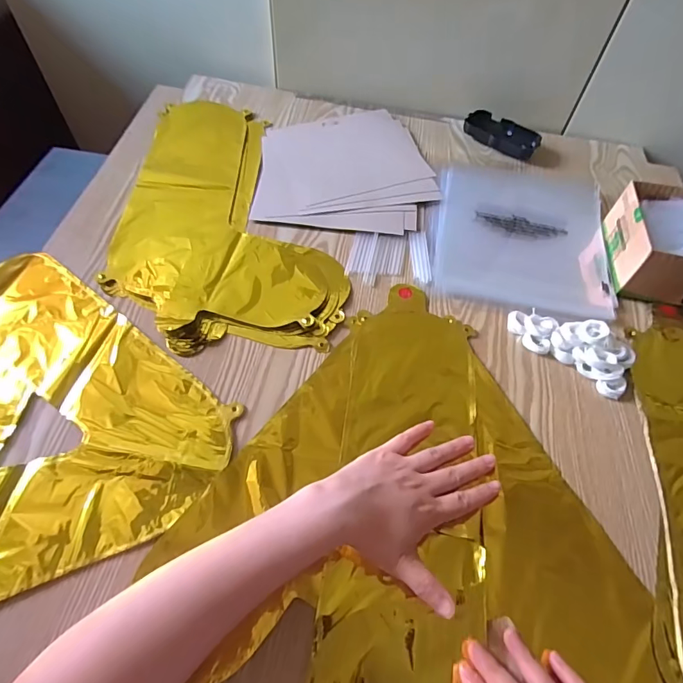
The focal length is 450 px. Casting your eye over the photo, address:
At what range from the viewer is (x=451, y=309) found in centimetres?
50.1

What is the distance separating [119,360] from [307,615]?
0.29 m

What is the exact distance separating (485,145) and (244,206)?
14.86 inches

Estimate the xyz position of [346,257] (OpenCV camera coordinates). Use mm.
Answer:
(7, -102, 538)

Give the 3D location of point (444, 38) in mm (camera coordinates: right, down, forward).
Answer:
(158, -465, 686)

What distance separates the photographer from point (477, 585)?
0.35m

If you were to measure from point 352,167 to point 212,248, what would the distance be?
0.771ft

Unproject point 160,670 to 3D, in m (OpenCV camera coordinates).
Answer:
(-0.111, 0.201, 0.274)

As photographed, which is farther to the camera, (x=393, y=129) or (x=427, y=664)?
(x=393, y=129)

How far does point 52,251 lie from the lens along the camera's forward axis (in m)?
0.52

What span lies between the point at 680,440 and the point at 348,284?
0.36 metres

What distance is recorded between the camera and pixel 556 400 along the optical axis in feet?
1.47

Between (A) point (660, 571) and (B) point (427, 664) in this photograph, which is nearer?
(B) point (427, 664)

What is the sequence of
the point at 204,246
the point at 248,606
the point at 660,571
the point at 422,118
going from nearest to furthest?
the point at 248,606 < the point at 660,571 < the point at 204,246 < the point at 422,118

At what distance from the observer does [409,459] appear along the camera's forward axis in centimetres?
38.4

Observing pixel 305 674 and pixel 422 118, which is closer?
pixel 305 674

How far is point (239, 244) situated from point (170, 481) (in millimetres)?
284

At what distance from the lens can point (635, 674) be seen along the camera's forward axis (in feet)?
1.07

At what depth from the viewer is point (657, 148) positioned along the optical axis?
2.342 feet

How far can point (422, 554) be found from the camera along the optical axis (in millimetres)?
358

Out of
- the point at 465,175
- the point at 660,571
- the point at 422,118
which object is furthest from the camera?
the point at 422,118

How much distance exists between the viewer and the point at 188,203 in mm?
570

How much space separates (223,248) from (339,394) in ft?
0.77
